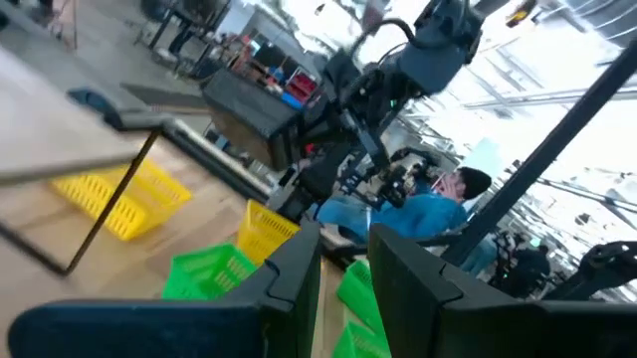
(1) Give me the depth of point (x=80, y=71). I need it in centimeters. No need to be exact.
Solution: 262cm
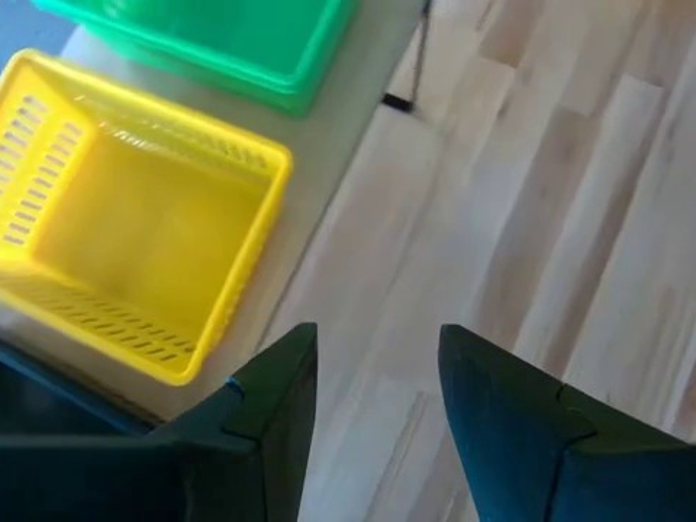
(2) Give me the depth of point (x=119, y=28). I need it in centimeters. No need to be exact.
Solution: 23cm
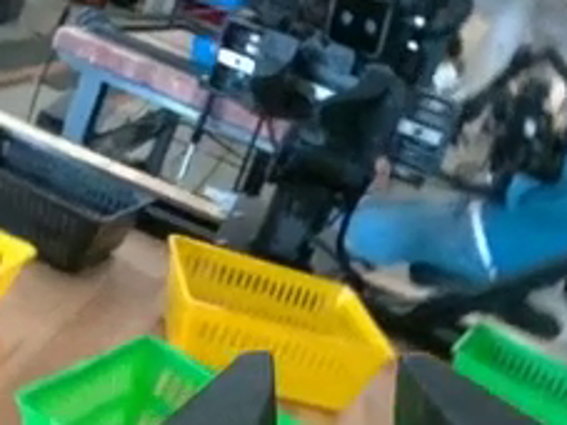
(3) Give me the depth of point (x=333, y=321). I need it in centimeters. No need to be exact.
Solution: 63cm
